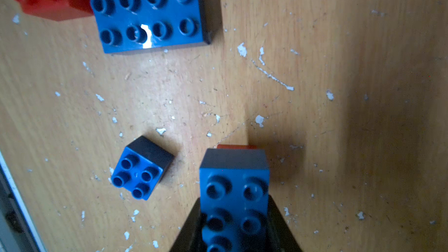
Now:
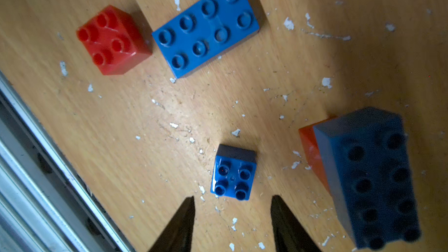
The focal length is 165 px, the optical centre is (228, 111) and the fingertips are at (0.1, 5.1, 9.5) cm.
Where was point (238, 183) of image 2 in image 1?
[139, 181]
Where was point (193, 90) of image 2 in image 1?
[129, 71]
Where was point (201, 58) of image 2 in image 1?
[135, 45]
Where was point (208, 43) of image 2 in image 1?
[145, 31]
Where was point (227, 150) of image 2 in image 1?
[144, 144]
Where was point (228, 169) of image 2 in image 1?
[132, 164]
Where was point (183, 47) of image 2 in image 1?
[118, 23]
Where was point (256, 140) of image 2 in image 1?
[178, 146]
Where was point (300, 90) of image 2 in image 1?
[234, 117]
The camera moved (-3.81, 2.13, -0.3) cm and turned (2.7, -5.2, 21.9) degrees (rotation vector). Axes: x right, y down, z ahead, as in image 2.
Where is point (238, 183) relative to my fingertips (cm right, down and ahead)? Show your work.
Same point in image 1: (139, 181)
Lens distortion: small
Corrected for the turn = (139, 181) rotated by (-2.7, 5.2, -21.9) degrees = (188, 213)
Parallax in x = 188 - 238 = -50 px
Pixels from centre = 188 - 228 = -40 px
Depth = (focal length * move right - pixels from centre * move ahead) / parallax = (165 * (-3.81) - (-40) * (-0.3)) / (-50) = (-628.65 - 12) / (-50) = -640.65 / (-50) = 12.8 cm
Right of the camera ~ 0.8 cm
Down from the camera ~ 5.2 cm
From the fingertips = (right, down, depth) - fingertips = (0.8, 5.2, 12.8) - (0.1, 5.1, 9.5) = (0.7, 0.1, 3.3) cm
If I closed now, would that point be between the fingertips? no
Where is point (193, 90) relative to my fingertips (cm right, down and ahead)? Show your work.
Same point in image 1: (129, 71)
Lens distortion: small
Corrected for the turn = (129, 71) rotated by (-2.7, 5.2, -21.9) degrees = (143, 115)
Parallax in x = 143 - 193 = -50 px
Pixels from centre = 143 - 228 = -85 px
Depth = (focal length * move right - pixels from centre * move ahead) / parallax = (165 * (-3.81) - (-85) * (-0.3)) / (-50) = (-628.65 - 25.5) / (-50) = -654.15 / (-50) = 13.1 cm
Right of the camera = (x - centre x) * depth / focal length = (193 - 228) * 13.1 / 165 = -2.8 cm
Down from the camera = (y - centre y) * depth / focal length = (90 - 111) * 13.1 / 165 = -1.7 cm
From the fingertips = (right, down, depth) - fingertips = (-2.8, -1.7, 13.1) - (0.1, 5.1, 9.5) = (-2.9, -6.8, 3.6) cm
If I closed now, would that point be between the fingertips? no
